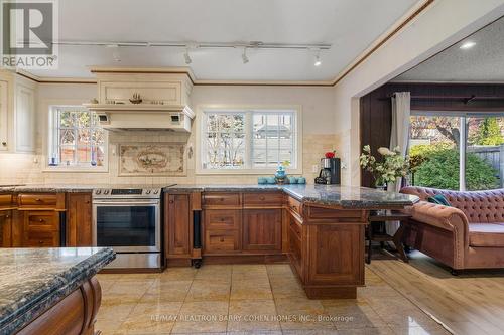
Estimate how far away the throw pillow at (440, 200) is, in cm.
343.8
